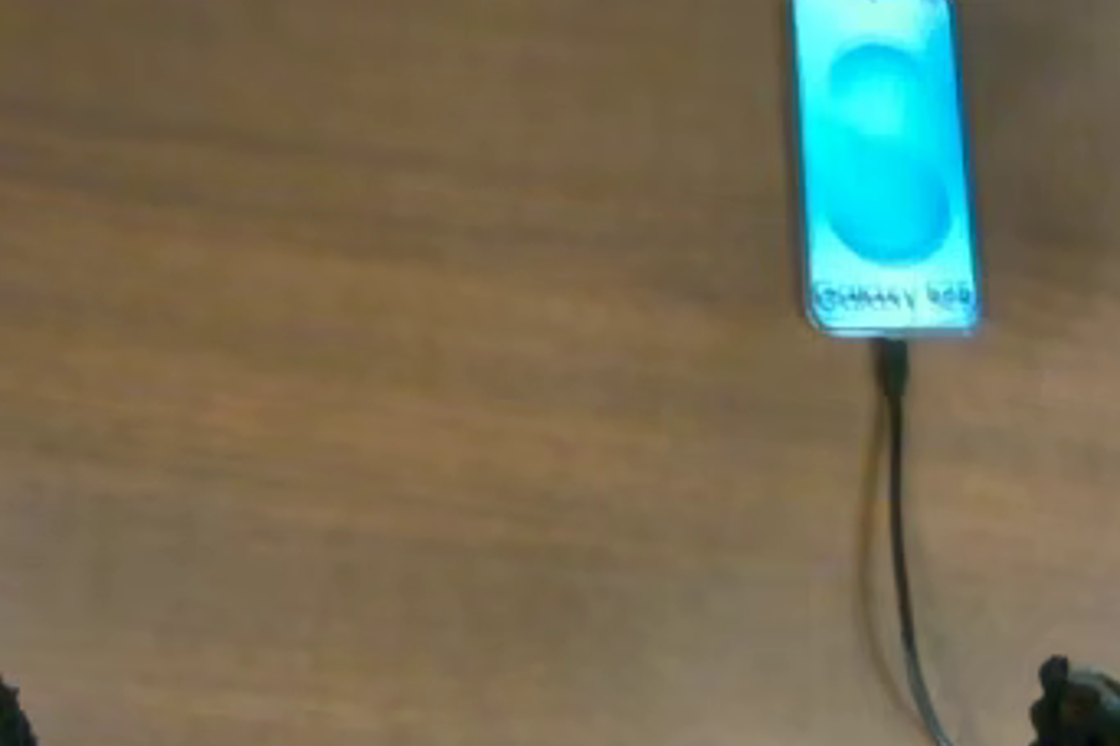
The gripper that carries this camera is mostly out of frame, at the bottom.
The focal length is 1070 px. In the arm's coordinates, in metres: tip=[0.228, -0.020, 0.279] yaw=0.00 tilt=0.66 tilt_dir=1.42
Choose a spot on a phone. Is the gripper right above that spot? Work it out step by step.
Phone: at (889, 240)
Spot straight below the gripper: (446, 606)
Gap right in the picture: about 0.170 m
Gap up in the picture: about 0.142 m
Picture right, in the arm's axes = (cos(yaw), sin(yaw)) = (cos(0.00), sin(0.00)) = (1.000, 0.000)
Picture up, in the arm's axes = (-sin(yaw), cos(yaw)) = (0.000, 1.000)
Move = gap right * picture right + gap up * picture up = 0.170 * (1.000, 0.000) + 0.142 * (0.000, 1.000) = (0.170, 0.142) m
Target = tip + move = (0.228, -0.020) + (0.170, 0.142) = (0.398, 0.122) m
Distance to move = sqrt(0.170^2 + 0.142^2) = 0.222 m
Lined up (within 0.02 m)? 0.222 >= 0.02, so no
